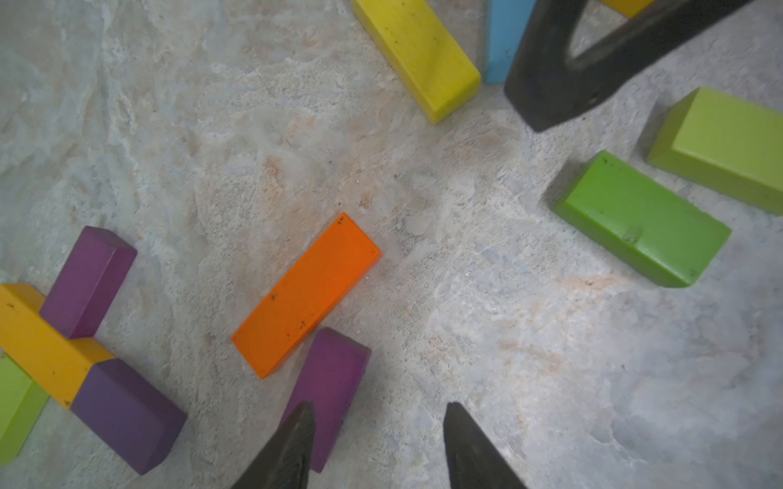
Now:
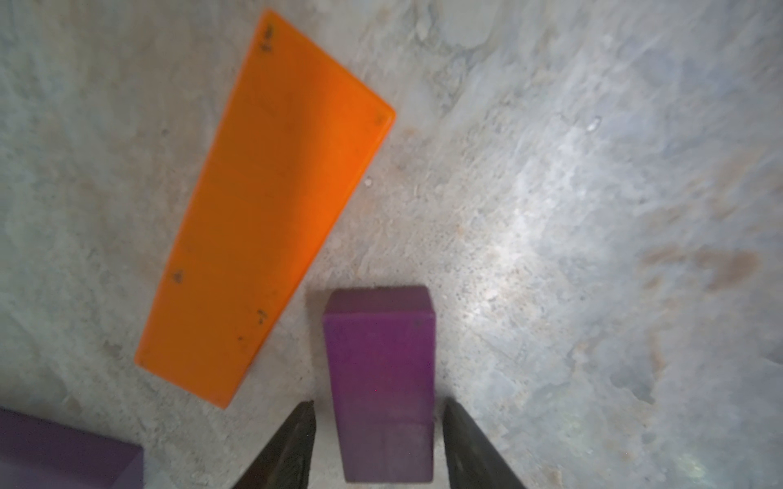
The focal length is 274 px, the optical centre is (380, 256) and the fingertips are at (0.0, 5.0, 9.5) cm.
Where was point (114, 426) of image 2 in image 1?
[180, 393]
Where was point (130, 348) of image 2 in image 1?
[220, 339]
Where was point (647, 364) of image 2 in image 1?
[514, 422]
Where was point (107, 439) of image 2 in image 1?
[170, 402]
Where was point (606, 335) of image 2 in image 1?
[487, 392]
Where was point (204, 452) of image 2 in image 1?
[224, 431]
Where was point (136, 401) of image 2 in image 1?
[203, 377]
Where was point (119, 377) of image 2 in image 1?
[203, 358]
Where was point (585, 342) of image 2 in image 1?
[475, 395]
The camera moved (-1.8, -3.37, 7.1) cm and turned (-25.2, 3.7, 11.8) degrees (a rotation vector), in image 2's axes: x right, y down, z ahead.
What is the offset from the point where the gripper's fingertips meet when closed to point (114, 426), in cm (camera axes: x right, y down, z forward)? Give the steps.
Same point in image 1: (180, 393)
Lens distortion: small
Without the rotation = (180, 393) rotated by (25.2, -3.7, -11.8) degrees = (200, 301)
Parallax in y = 301 - 426 = -125 px
Pixels from centre = 301 - 256 = 45 px
Depth = (focal length * move down - pixels from centre * move ahead) / parallax = (274 * (-3.37) - 45 * 7.1) / (-125) = (-923.38 - 319.5) / (-125) = -1242.88 / (-125) = 9.9 cm
Right of the camera ≈ -9.7 cm
Down from the camera ≈ 5.7 cm
Offset = (right, down, depth) - fingertips = (-9.7, 5.7, 9.9) - (0.0, 5.0, 9.5) = (-9.7, 0.7, 0.4) cm
Between the fingers? no
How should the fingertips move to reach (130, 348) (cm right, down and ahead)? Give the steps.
Same point in image 1: (220, 339)
Lens distortion: small
Without the rotation = (220, 339) rotated by (25.2, -3.7, -11.8) degrees = (214, 249)
Parallax in y = 249 - 348 = -99 px
Pixels from centre = 249 - 256 = -7 px
Depth = (focal length * move down - pixels from centre * move ahead) / parallax = (274 * (-3.37) - (-7) * 7.1) / (-99) = (-923.38 - (-49.7)) / (-99) = -873.68 / (-99) = 8.8 cm
Right of the camera ≈ -8.1 cm
Down from the camera ≈ 2.7 cm
Offset = (right, down, depth) - fingertips = (-8.1, 2.7, 8.8) - (0.0, 5.0, 9.5) = (-8.1, -2.3, -0.7) cm
Between the fingers? no
